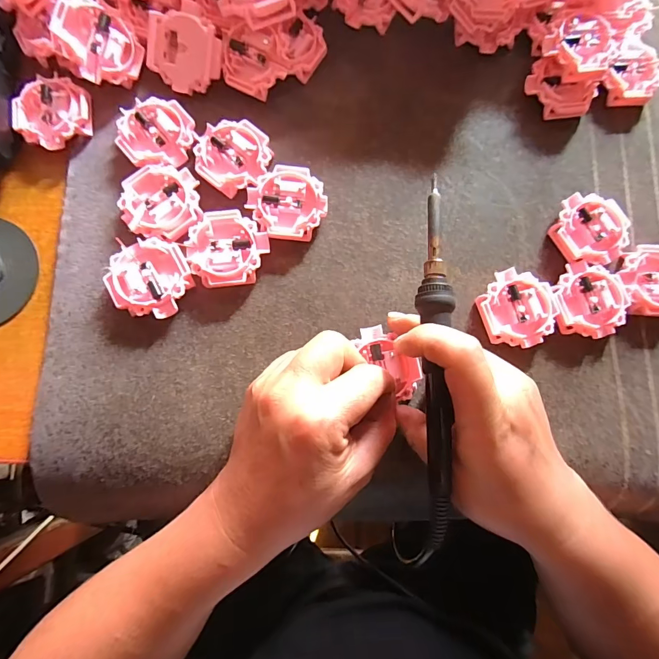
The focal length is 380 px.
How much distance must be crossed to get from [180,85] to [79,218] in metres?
0.124

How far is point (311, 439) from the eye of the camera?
181 mm

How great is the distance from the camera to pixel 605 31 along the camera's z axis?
0.944 ft

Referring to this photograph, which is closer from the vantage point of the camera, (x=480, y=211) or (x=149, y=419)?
(x=149, y=419)

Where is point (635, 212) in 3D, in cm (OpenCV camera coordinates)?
(24.0, -9.1, 29.1)

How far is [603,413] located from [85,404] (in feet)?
1.160

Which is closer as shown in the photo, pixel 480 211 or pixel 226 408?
pixel 226 408

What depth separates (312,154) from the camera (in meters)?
0.295

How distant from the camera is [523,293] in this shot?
26.2 centimetres

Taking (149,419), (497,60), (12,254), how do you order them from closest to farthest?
(149,419) → (12,254) → (497,60)

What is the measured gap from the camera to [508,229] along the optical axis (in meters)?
0.287

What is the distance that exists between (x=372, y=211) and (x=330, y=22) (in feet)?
0.533

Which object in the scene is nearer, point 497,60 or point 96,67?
point 96,67

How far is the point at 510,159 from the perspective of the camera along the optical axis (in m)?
0.299

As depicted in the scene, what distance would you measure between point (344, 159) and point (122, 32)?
0.180 meters

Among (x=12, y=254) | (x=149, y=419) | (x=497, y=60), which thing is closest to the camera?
(x=149, y=419)

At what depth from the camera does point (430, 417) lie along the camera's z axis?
0.682 ft

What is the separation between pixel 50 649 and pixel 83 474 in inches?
3.75

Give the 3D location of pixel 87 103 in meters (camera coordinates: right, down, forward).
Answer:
(-0.175, -0.164, 0.294)

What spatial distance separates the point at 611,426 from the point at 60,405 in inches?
14.73

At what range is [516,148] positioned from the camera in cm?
30.1

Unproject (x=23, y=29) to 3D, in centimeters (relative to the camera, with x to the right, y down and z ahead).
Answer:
(-22.4, -22.0, 30.0)

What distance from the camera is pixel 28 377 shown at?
26.7 centimetres
